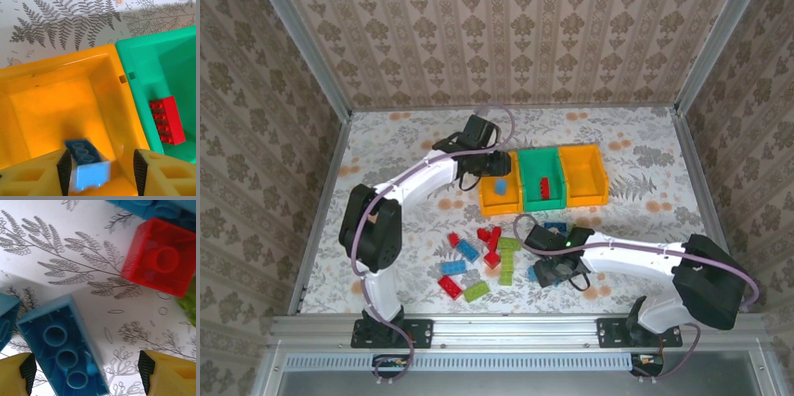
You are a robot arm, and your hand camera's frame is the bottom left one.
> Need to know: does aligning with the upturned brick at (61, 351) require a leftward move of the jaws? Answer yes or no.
Yes
